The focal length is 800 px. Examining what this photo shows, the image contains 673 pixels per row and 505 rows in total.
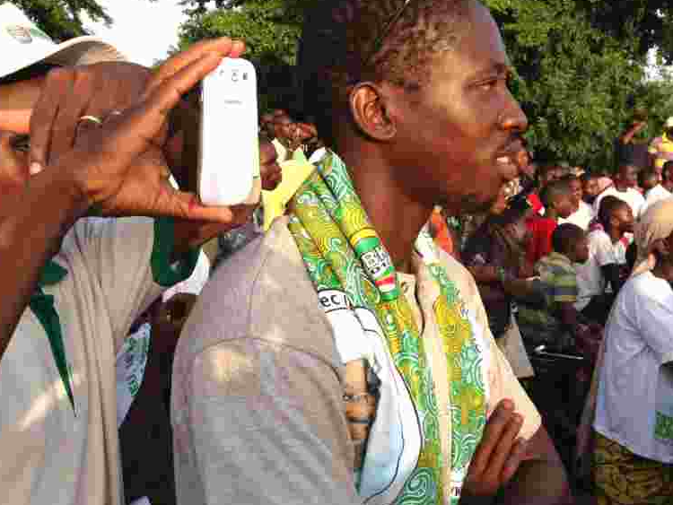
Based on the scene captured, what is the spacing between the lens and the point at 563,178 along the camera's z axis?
352 inches

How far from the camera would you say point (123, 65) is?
1312 millimetres

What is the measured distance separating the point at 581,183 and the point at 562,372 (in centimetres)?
538

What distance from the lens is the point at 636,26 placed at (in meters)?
19.1

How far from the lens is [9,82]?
1564 mm

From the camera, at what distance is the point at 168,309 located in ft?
10.4

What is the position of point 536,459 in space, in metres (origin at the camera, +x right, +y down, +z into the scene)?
(0.45, 0.47, 1.86)

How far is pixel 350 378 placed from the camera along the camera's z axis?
4.68 feet

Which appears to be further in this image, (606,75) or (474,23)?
(606,75)

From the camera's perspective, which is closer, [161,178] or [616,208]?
[161,178]

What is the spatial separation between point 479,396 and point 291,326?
0.59 metres

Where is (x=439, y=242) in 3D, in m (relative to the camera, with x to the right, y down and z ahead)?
(0.60, -0.06, 4.76)

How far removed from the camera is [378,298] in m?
1.59

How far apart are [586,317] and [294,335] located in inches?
226

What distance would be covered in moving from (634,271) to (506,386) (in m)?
2.33

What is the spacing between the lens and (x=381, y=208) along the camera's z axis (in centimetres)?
173

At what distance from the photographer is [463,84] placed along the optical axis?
1652 mm

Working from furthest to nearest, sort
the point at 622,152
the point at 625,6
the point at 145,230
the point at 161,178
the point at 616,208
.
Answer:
1. the point at 625,6
2. the point at 622,152
3. the point at 616,208
4. the point at 145,230
5. the point at 161,178

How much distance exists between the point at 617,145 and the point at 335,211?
57.1 feet

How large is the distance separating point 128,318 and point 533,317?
4724 millimetres

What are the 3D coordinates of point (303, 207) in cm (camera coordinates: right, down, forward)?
(-6, -9, 158)

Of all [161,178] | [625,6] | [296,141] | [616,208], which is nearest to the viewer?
[161,178]

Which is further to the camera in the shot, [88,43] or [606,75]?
[606,75]
